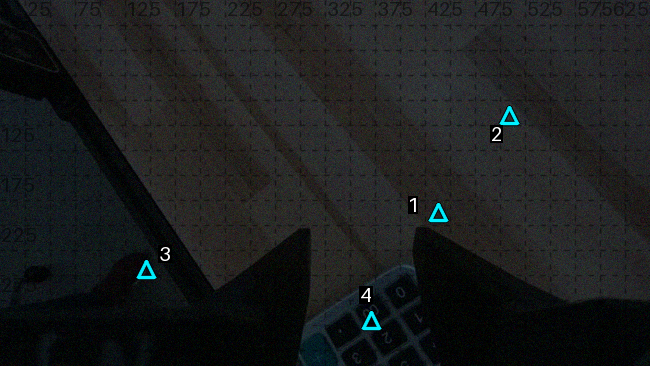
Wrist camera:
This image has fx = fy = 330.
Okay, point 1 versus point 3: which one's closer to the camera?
point 1
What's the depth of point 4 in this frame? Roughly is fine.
around 194 mm
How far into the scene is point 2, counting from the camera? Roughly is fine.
around 203 mm
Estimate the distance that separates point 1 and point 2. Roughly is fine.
around 75 mm
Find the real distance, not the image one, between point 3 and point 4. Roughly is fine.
around 1241 mm
